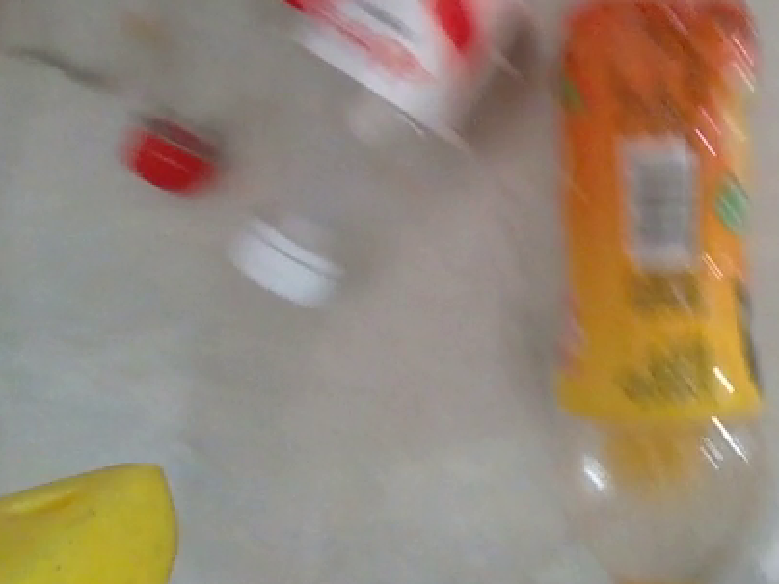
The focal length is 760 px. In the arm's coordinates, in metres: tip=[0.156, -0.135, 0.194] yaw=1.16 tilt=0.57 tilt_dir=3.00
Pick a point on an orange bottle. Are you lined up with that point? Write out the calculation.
Orange bottle: pixel (654, 255)
Where the gripper would land: (580, 382)
Gap right in the picture ≈ 0.022 m
Gap up in the picture ≈ 0.036 m
Picture right, in the arm's axes = (cos(yaw), sin(yaw)) = (cos(1.16), sin(1.16)) = (0.399, 0.917)
Picture up, in the arm's axes = (-sin(yaw), cos(yaw)) = (-0.917, 0.399)
Move = gap right * picture right + gap up * picture up = 0.022 * (0.399, 0.917) + 0.036 * (-0.917, 0.399) = (-0.024, 0.035) m
Goal = tip + move = (0.156, -0.135) + (-0.024, 0.035) = (0.132, -0.100) m
Distance to move = sqrt((-0.024)^2 + 0.035^2) = 0.042 m
Lined up (within 0.02 m)? 0.042 >= 0.02, so no
